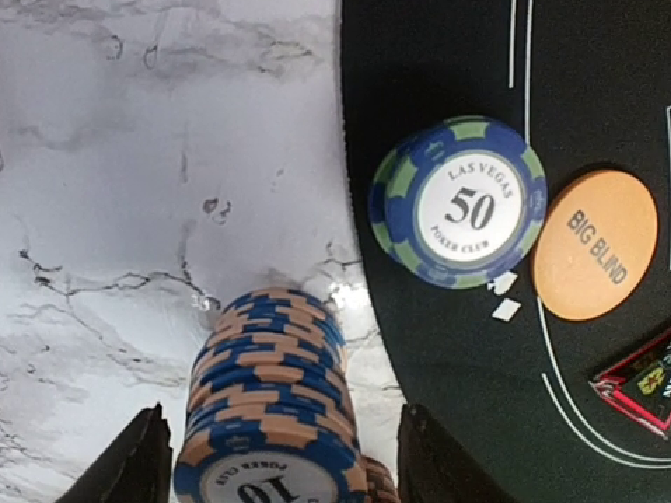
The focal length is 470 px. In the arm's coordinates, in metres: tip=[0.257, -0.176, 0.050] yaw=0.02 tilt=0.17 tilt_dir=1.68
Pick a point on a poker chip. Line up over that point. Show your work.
Poker chip: pixel (457, 196)
Going straight down, the gripper lands at: (282, 430)
Offset right in the image ≈ 0.040 m
Offset up in the image ≈ 0.046 m
Image right, in the arm's axes = (cos(yaw), sin(yaw)) = (cos(0.02), sin(0.02)) = (1.000, 0.020)
Image up, in the arm's axes = (-sin(yaw), cos(yaw)) = (-0.020, 1.000)
Move = offset right × image right + offset up × image up = 0.040 × (1.000, 0.020) + 0.046 × (-0.020, 1.000) = (0.039, 0.047) m
Target = tip + move = (0.257, -0.176) + (0.039, 0.047) = (0.296, -0.129) m
Length of the move = √(0.039² + 0.047²) = 0.061 m
Lined up already (within 0.02 m)? 0.061 ≥ 0.02, so no
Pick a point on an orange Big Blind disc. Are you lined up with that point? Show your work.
Orange Big Blind disc: pixel (594, 252)
Going straight down, the gripper lands at: (282, 430)
Offset right in the image ≈ 0.095 m
Offset up in the image ≈ 0.022 m
Image right, in the arm's axes = (cos(yaw), sin(yaw)) = (cos(0.02), sin(0.02)) = (1.000, 0.020)
Image up, in the arm's axes = (-sin(yaw), cos(yaw)) = (-0.020, 1.000)
Move = offset right × image right + offset up × image up = 0.095 × (1.000, 0.020) + 0.022 × (-0.020, 1.000) = (0.095, 0.024) m
Target = tip + move = (0.257, -0.176) + (0.095, 0.024) = (0.352, -0.152) m
Length of the move = √(0.095² + 0.024²) = 0.098 m
Lined up (within 0.02 m)? 0.098 ≥ 0.02, so no
